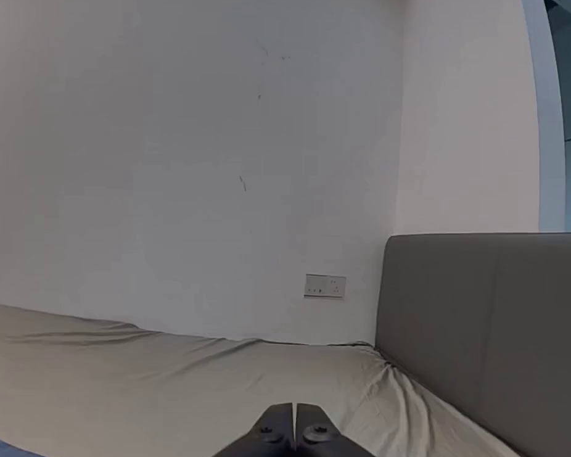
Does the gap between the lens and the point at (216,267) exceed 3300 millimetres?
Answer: No
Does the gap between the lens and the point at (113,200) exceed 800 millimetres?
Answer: Yes
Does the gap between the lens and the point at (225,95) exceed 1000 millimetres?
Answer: Yes
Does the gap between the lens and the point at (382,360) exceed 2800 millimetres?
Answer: No
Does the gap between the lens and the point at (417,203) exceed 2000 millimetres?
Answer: No
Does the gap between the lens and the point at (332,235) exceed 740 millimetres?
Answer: Yes
